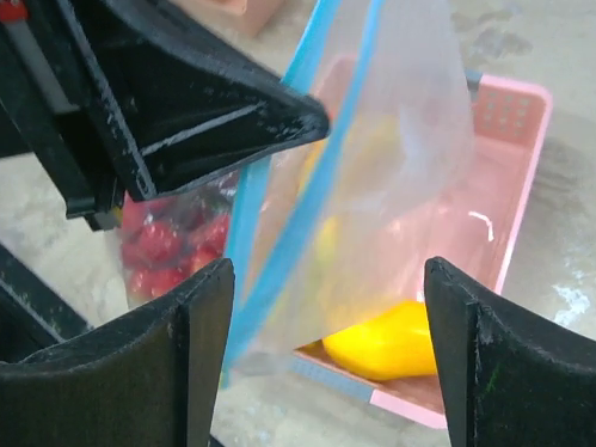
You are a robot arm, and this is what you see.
Comparing the strawberries at (x=163, y=248) and the mango at (x=386, y=344), the smaller distance from the camera belongs to the mango.
The camera is separated from pixel (x=547, y=397) by 2.5 inches.
From the camera, pixel (x=532, y=103) is more distant than pixel (x=73, y=144) by 9.4 inches.
Relative to the camera, pixel (x=90, y=220) sits at a depth of 6.7 inches.
Of pixel (x=546, y=203) and pixel (x=83, y=121), the one with the larger depth is pixel (x=546, y=203).
Pixel (x=364, y=377) is at a depth of 15.1 inches.
